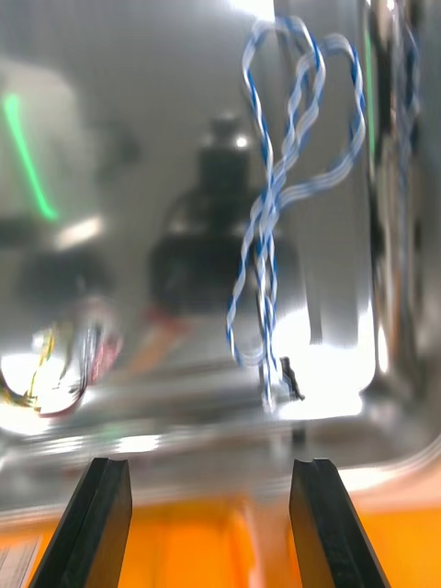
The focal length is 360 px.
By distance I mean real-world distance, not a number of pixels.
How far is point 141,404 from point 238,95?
0.473 feet

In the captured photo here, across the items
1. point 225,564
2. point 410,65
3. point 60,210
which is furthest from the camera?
point 225,564

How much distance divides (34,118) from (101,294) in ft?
0.242

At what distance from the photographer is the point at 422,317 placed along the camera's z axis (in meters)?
0.144

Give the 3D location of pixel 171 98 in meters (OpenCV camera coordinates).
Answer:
(-0.015, -0.072, 0.133)

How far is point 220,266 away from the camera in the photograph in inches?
6.09

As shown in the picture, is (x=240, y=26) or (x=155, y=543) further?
(x=155, y=543)

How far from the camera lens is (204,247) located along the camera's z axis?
0.152m

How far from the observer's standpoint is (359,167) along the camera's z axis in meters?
0.139

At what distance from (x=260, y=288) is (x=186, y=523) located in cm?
13.5

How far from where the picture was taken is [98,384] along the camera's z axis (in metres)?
0.177

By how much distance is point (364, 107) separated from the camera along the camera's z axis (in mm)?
131

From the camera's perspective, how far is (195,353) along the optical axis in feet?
0.557

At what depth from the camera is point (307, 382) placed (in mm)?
173

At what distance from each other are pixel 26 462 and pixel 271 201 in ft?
0.571

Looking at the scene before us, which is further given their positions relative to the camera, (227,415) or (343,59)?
(227,415)

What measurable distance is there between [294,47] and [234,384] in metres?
0.140

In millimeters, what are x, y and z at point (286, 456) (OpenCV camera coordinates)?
(34, 76, 168)

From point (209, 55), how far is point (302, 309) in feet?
0.346

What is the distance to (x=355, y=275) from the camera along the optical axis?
0.506 feet

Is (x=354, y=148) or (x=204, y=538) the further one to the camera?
(x=204, y=538)

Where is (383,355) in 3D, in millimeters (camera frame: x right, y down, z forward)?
(78, 28, 165)

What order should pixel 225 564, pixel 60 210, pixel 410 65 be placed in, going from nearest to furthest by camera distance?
pixel 410 65 < pixel 60 210 < pixel 225 564
